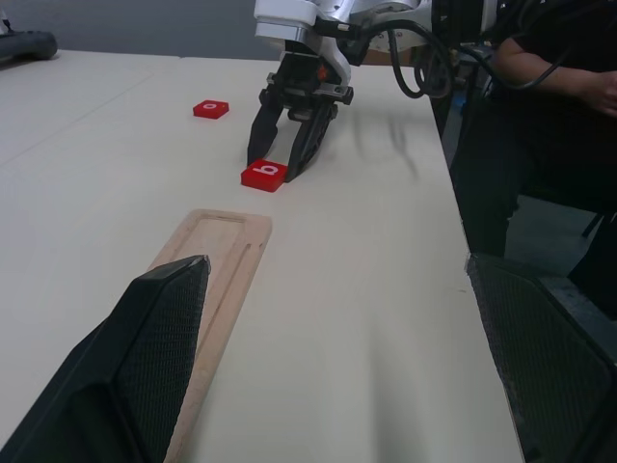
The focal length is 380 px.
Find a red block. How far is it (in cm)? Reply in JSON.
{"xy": [264, 176], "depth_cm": 30.1}
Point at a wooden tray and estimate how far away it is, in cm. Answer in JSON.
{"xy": [232, 238], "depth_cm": 24.7}
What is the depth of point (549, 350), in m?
0.069
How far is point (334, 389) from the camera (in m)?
0.170
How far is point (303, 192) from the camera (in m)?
0.302
